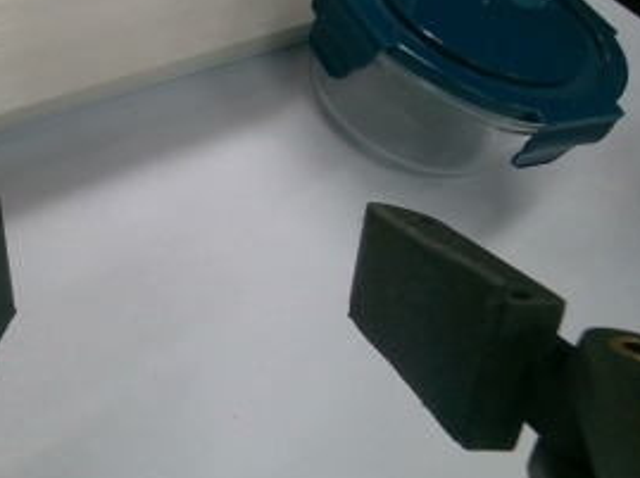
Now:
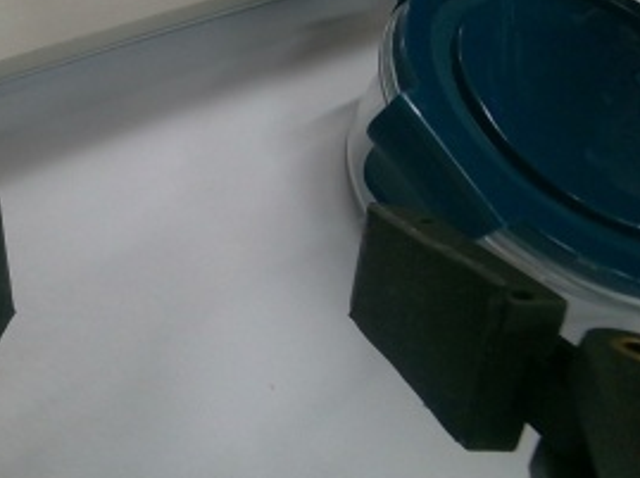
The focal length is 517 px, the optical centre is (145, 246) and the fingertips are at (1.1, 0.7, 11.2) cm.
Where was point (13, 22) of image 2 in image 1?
[1, 82]
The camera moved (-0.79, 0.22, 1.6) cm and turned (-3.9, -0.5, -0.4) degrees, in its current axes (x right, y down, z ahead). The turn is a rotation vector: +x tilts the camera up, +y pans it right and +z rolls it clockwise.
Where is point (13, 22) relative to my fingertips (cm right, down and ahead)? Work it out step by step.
In image 1: (1, 82)
Lens distortion: small
Without the rotation = (1, 82) rotated by (3.9, 0.5, 0.4) degrees = (4, 42)
Parallax in y = 42 - 22 = 20 px
Pixels from centre = 42 - 246 = -204 px
Depth = (focal length * move down - pixels from centre * move ahead) / parallax = (517 * 0.22 - (-204) * 1.6) / 20 = (113.74 - (-326.4)) / 20 = 440.14 / 20 = 22.0 cm
Right of the camera = (x - centre x) * depth / focal length = (13 - 145) * 22.0 / 517 = -5.6 cm
Down from the camera = (y - centre y) * depth / focal length = (22 - 246) * 22.0 / 517 = -9.5 cm
From the fingertips = (right, down, depth) - fingertips = (-5.6, -9.5, 22.0) - (1.1, 0.7, 11.2) = (-6.7, -10.2, 10.8) cm
Between the fingers? no
